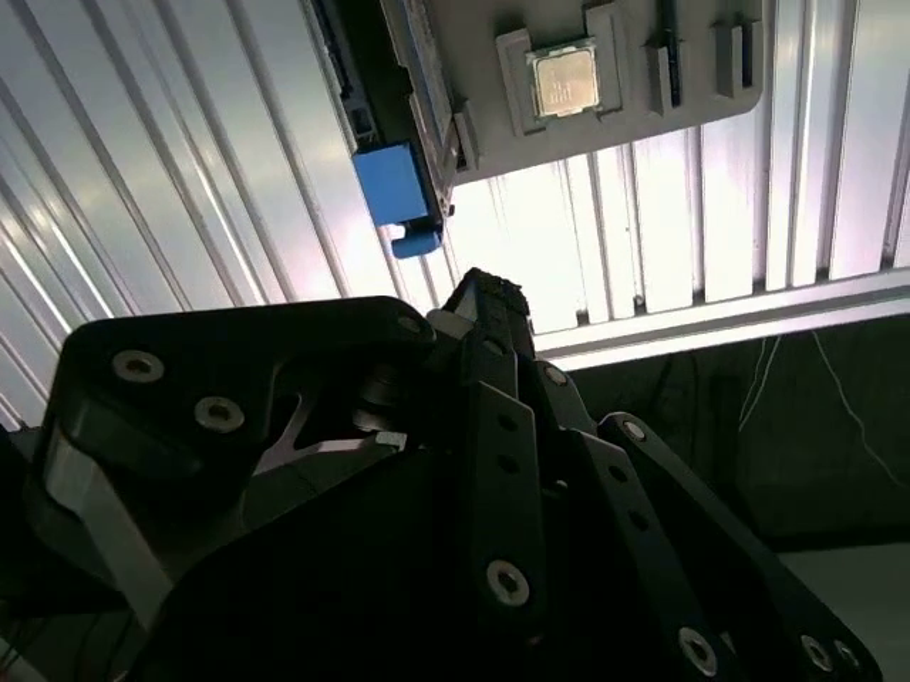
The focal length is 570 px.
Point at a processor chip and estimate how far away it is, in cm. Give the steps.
Location: (563, 70)
Edge pixels: (560, 47), (570, 114)
Size in pixels = √((570 - 560)² + (114 - 47)²) = 68 px
Actual size ≈ 3.4 cm
Distance from the camera = focal length · actual size / size in pixels = 570 · 3.4 / 68 = 28.5 cm
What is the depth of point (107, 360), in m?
0.071
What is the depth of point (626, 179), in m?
0.350
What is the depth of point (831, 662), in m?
0.076
